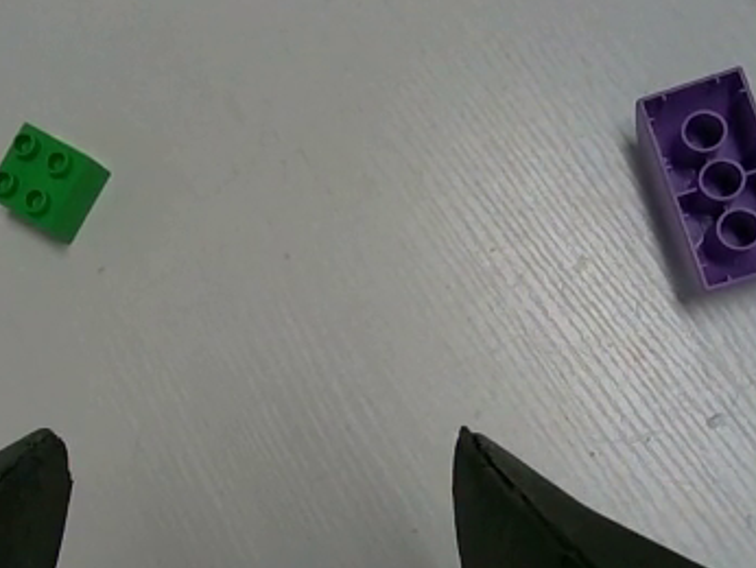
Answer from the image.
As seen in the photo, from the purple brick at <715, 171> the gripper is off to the left.
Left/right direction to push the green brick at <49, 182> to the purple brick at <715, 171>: right.
